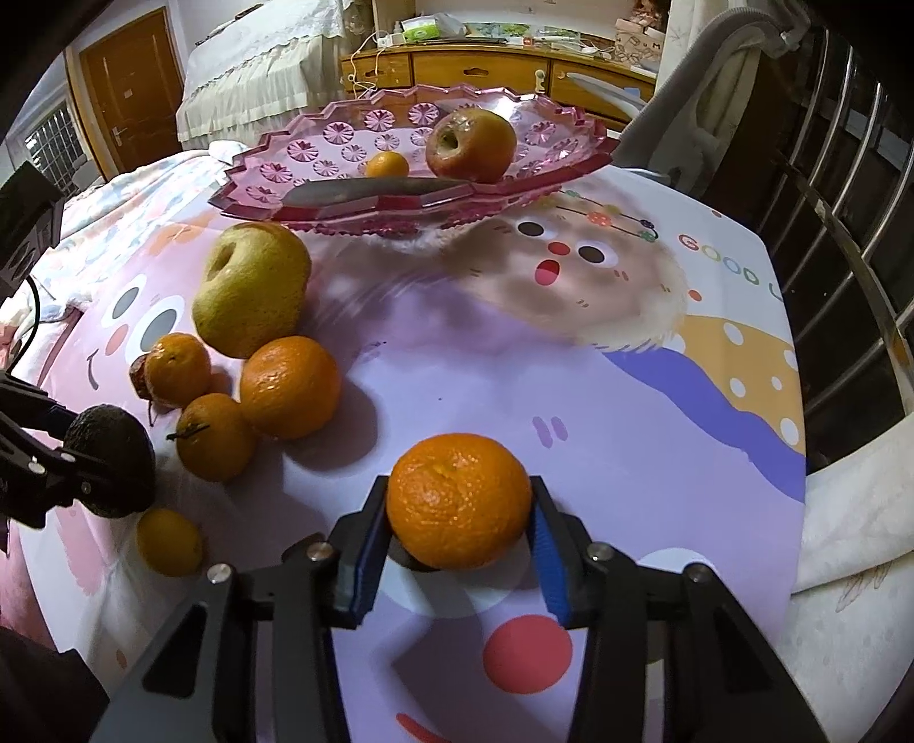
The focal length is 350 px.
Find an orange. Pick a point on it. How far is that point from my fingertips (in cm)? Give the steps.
Where the fingertips would meet: pixel (461, 490), depth ≈ 12.9 cm
Orange: pixel (458, 494), depth ≈ 9.1 cm
Ahead = object depth - fingertip depth = 9.1 - 12.9 = -3.8 cm
Right of the fingertips ≈ -0.1 cm
Down from the fingertips ≈ -1.0 cm
Total distance = √(ahead² + right² + down²) = √((-3.8)² + (-0.1)² + (-1.0)²) = 3.9 cm
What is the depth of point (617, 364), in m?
0.160
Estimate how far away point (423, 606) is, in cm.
11.1
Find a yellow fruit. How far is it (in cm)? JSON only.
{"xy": [249, 298], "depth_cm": 12.7}
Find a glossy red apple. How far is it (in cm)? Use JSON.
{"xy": [471, 146], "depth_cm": 18.9}
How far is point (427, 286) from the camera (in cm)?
18.9
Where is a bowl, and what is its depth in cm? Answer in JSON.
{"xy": [563, 143], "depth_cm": 20.3}
